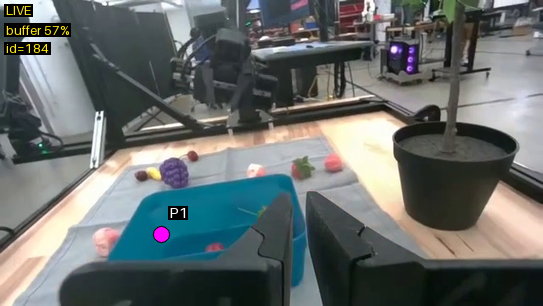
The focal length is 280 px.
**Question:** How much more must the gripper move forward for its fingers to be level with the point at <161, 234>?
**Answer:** Still 19.9 cm.

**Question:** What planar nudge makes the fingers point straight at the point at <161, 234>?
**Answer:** I'd say 15.4 cm to the left and 16.4 cm down.

